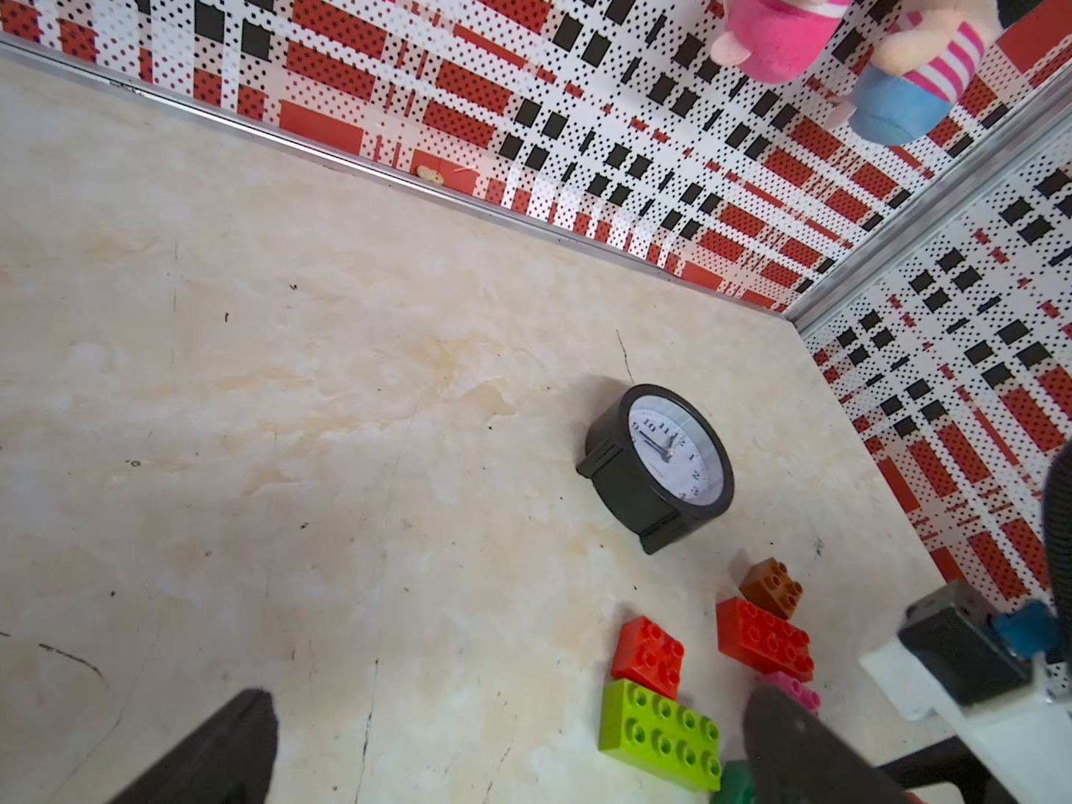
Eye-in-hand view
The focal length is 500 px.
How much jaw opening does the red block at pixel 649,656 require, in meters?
Approximately 0.037 meters.
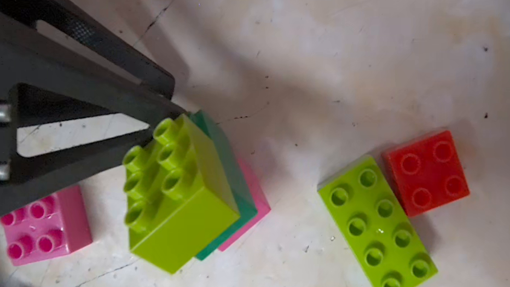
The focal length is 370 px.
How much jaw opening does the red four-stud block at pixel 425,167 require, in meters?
Approximately 0.032 meters.
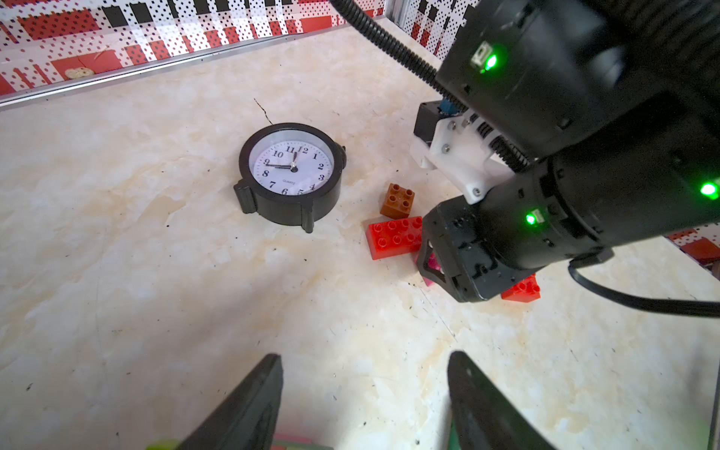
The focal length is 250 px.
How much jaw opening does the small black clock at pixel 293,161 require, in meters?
Approximately 0.104 meters.
